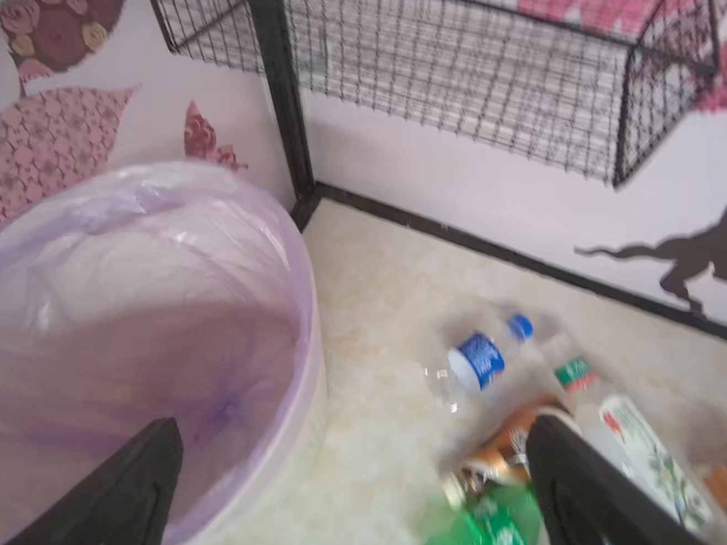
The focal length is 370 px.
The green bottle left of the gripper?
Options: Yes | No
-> No
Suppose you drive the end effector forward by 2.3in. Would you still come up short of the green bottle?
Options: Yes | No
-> Yes
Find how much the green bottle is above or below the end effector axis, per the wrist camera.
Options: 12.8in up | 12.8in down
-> 12.8in down
